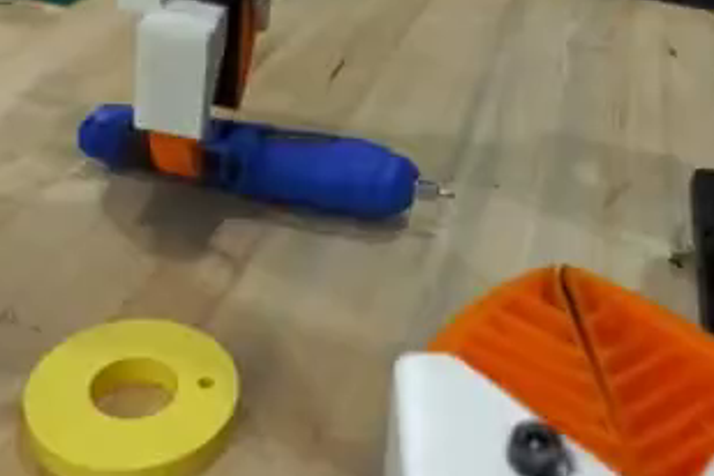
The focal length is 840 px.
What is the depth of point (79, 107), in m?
0.591
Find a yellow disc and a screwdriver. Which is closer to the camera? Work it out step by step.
Yellow disc: pixel (114, 456), depth ≈ 32.8 cm
Screwdriver: pixel (340, 174), depth ≈ 48.2 cm
Comparison: 32.8 < 48.2
Closer to the camera: yellow disc
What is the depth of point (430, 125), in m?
0.612
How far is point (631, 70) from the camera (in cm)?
72.8
